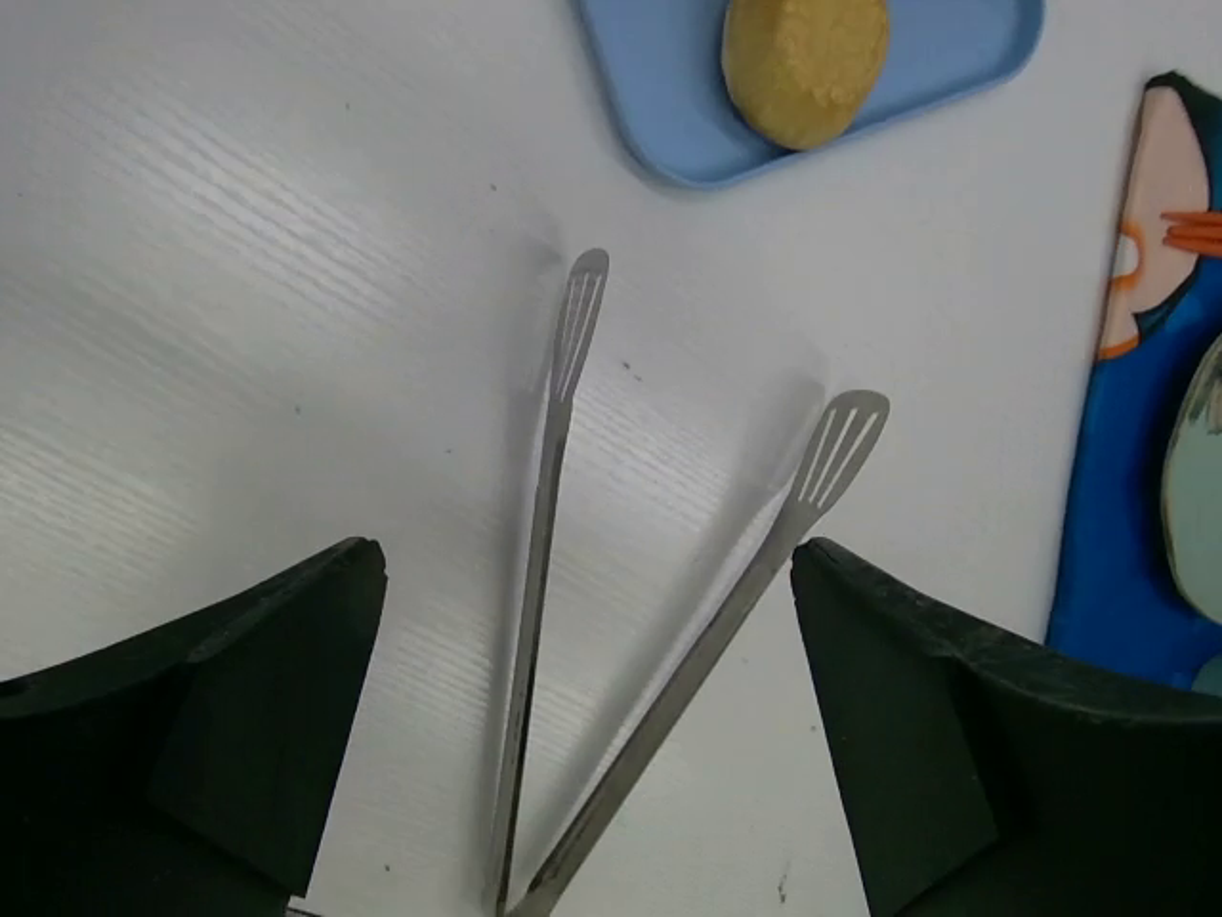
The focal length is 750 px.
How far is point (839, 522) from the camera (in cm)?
34.7
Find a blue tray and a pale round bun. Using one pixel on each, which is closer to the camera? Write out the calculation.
Blue tray: pixel (951, 48), depth ≈ 32.9 cm
Pale round bun: pixel (799, 58), depth ≈ 26.0 cm
Comparison: 26.0 < 32.9
Answer: pale round bun
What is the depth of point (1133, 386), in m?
0.403
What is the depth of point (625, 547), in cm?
30.6
